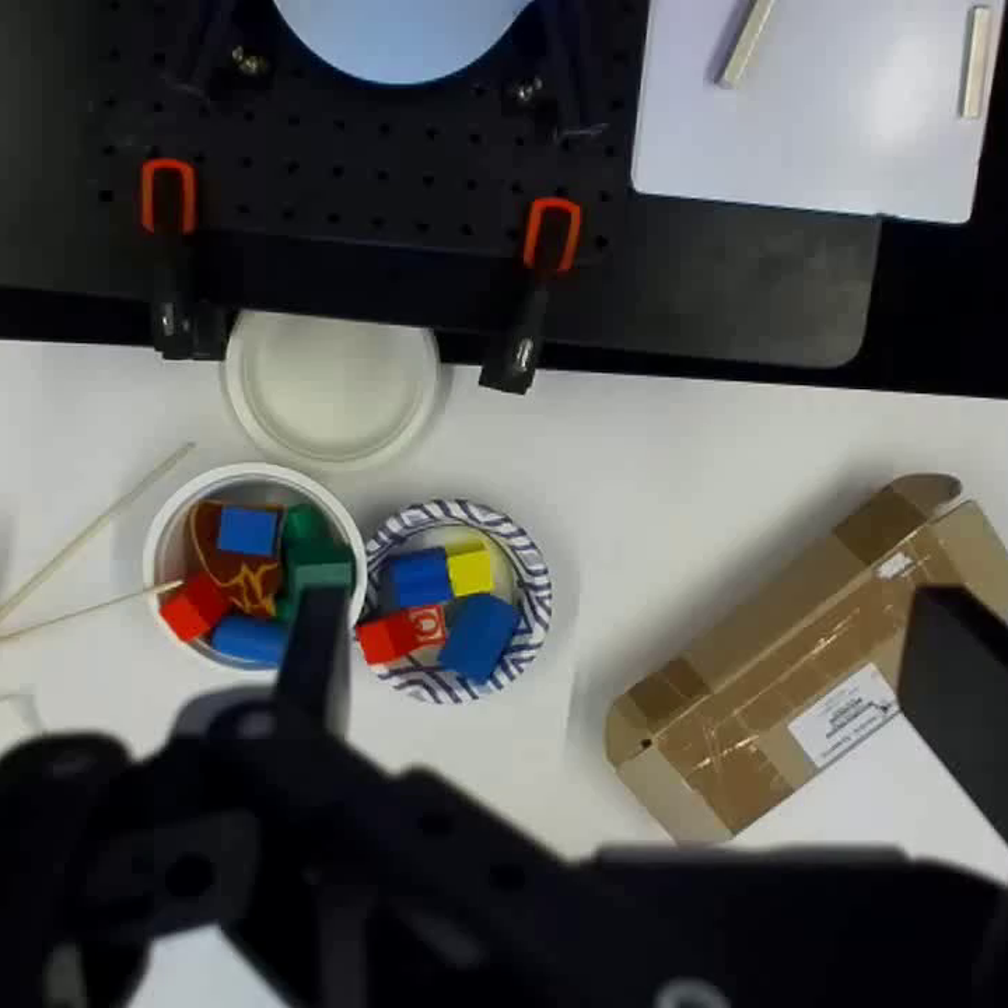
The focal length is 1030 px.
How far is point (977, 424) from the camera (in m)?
0.776
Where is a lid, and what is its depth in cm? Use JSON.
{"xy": [332, 382], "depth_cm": 71.5}
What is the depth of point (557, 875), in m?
0.086
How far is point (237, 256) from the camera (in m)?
0.662
